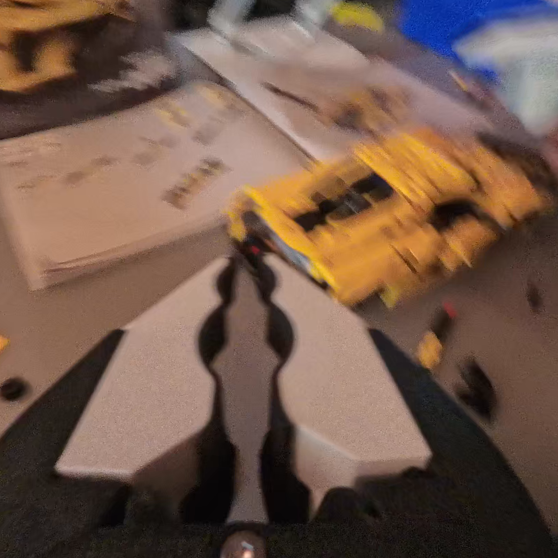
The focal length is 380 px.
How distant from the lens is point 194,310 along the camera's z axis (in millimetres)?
100

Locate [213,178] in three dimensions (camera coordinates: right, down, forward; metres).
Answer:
(-0.061, -0.091, 0.346)

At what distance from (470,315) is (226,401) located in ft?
0.626

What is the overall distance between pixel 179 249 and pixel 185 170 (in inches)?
3.73

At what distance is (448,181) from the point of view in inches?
10.90

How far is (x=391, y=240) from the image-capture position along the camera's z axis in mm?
261

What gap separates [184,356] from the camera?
0.085 m

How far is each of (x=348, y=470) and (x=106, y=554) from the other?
0.039 meters

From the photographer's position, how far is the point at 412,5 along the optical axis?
61.6 cm

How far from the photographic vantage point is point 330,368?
0.276ft

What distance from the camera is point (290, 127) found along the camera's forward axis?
1.306ft

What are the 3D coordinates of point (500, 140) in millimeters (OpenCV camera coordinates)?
(253, -158, 463)

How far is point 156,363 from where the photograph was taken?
8.2 centimetres

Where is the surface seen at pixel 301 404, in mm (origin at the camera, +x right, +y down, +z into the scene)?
(4, 25, 75)

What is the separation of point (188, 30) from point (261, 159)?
19.14 inches

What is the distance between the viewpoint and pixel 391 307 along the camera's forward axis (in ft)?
0.937
